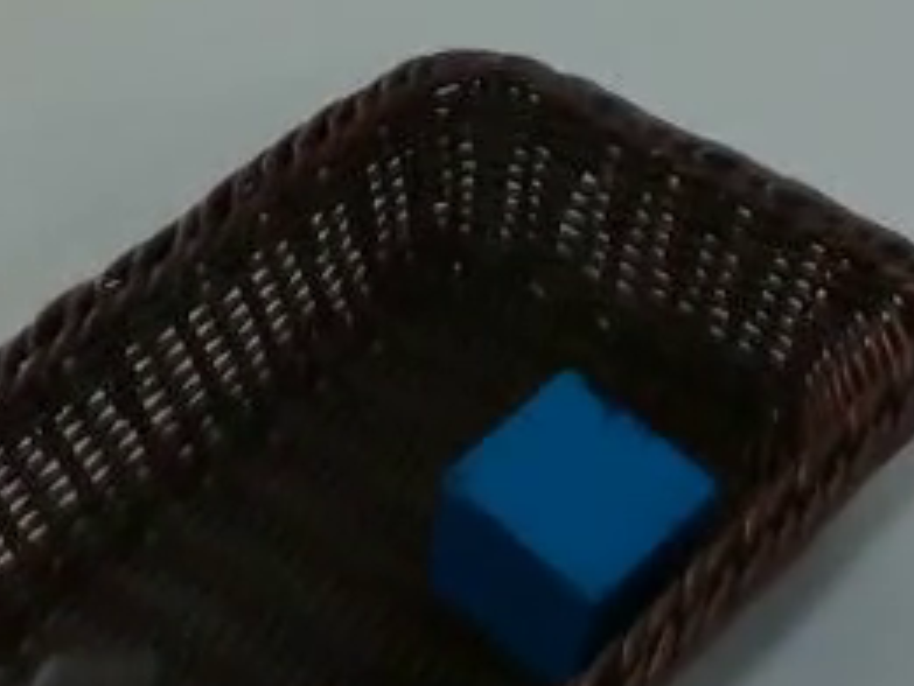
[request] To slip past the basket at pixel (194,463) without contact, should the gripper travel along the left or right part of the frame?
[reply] Right.
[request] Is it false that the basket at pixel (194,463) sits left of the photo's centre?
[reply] No.
